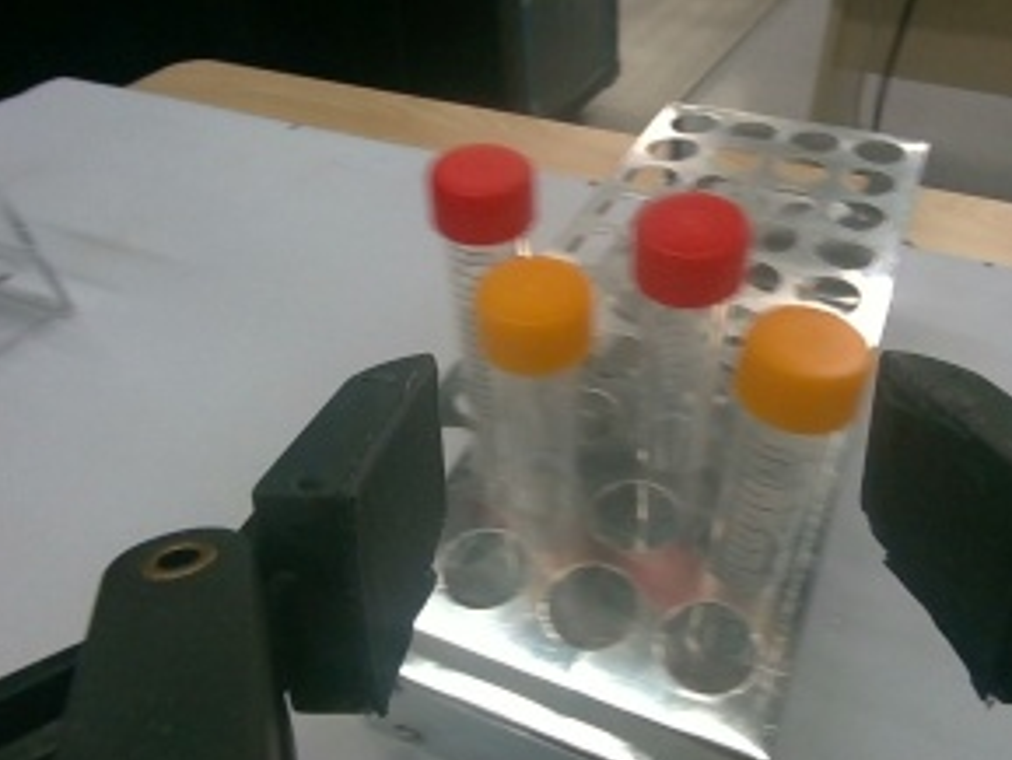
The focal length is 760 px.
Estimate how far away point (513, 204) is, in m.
0.14
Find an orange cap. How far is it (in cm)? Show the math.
Location: (807, 355)
Edge pixels: (783, 429), (821, 312)
Apparent span = √((821 − 783)² + (429 − 312)²) = 123 px
Actual span ≈ 2.0 cm
Distance = focal length × actual span ÷ apparent span = 760 × 2.0 ÷ 123 = 12.4 cm
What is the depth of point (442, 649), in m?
0.15
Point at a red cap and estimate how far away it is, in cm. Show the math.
Location: (481, 180)
Edge pixels: (432, 194), (530, 194)
Apparent span = 530 − 432 = 98 px
Actual span ≈ 1.9 cm
Distance = focal length × actual span ÷ apparent span = 760 × 1.9 ÷ 98 = 14.7 cm
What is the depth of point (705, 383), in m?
0.16
